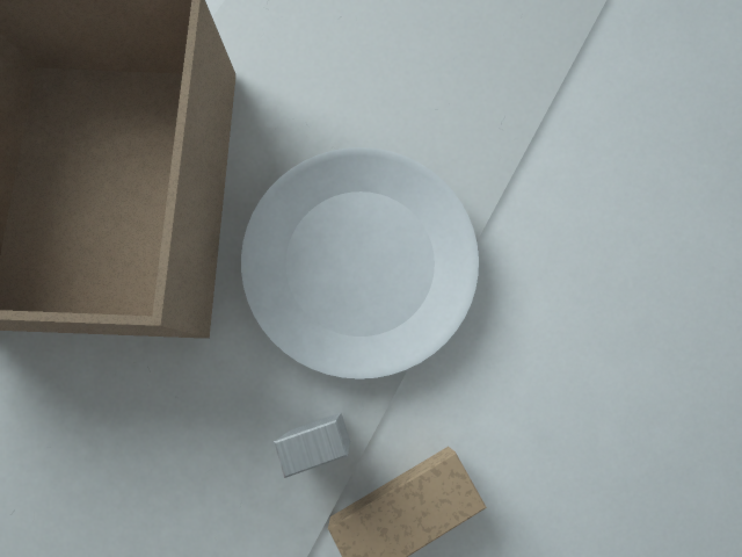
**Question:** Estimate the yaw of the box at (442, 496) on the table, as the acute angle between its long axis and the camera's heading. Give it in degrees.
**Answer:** 56 deg.

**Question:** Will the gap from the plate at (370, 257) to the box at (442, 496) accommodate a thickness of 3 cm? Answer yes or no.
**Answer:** Yes.

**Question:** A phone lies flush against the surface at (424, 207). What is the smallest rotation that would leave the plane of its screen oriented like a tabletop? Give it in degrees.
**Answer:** 26 deg.

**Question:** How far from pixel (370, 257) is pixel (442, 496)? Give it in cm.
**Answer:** 13 cm.

